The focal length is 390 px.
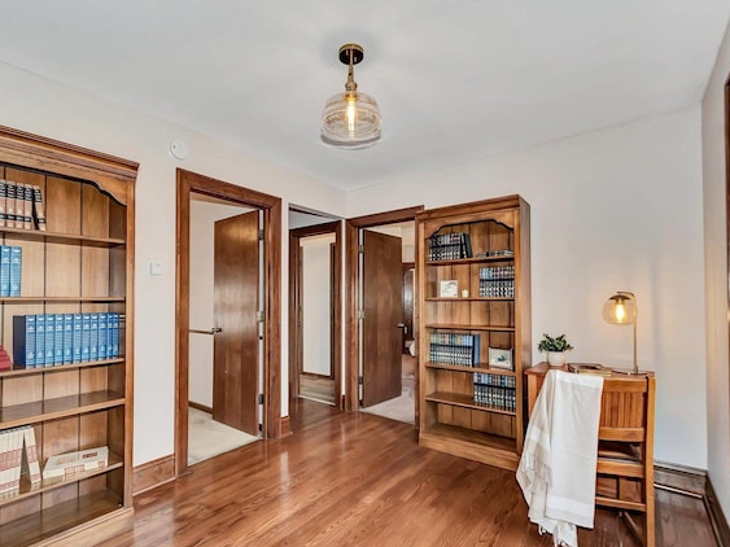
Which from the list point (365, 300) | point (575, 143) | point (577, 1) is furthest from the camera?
point (365, 300)

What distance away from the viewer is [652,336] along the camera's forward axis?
2692mm

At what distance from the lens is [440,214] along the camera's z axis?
327 cm

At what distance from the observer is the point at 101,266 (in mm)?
2275

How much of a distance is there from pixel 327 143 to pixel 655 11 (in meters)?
2.05

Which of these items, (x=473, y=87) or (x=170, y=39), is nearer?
(x=170, y=39)

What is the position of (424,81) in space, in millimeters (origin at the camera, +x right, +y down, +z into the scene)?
(332, -1086, 2236)

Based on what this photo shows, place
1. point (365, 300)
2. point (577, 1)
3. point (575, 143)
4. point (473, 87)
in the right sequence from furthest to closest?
point (365, 300), point (575, 143), point (473, 87), point (577, 1)

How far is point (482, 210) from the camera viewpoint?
10.0 ft

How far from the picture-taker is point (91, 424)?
2.22 metres

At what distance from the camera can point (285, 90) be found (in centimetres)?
231

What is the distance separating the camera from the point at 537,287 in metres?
3.16

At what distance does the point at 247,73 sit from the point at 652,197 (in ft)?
8.88

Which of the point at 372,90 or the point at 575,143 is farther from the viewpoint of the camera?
the point at 575,143

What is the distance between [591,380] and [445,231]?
1920 millimetres

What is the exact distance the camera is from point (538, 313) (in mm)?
3127

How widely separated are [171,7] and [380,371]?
12.7 feet

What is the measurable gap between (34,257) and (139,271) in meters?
0.56

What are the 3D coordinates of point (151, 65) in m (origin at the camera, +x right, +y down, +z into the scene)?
(-1.14, -1.11, 2.05)

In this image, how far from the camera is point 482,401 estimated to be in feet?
10.4

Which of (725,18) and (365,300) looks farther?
(365,300)

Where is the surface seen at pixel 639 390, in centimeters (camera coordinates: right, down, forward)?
(134, 57, 199)

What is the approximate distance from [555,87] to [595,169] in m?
0.88
